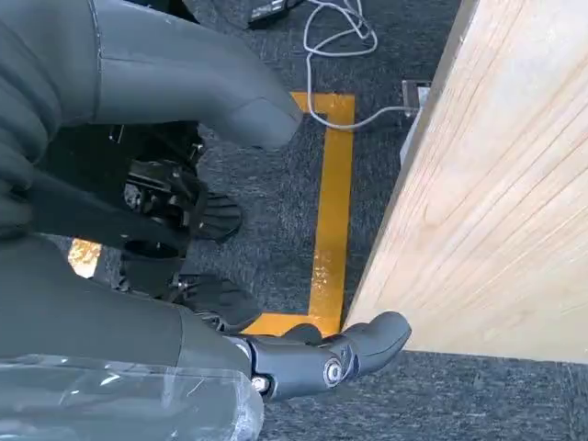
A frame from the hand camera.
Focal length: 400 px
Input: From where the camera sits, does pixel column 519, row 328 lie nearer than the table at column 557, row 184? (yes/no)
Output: No.
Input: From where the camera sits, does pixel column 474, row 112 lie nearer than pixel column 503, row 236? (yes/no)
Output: Yes.
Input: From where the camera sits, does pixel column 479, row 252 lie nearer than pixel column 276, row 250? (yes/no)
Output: Yes.
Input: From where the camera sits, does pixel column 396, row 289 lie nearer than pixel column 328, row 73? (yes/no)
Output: Yes.
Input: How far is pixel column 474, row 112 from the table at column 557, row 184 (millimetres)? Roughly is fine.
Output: 80 mm.
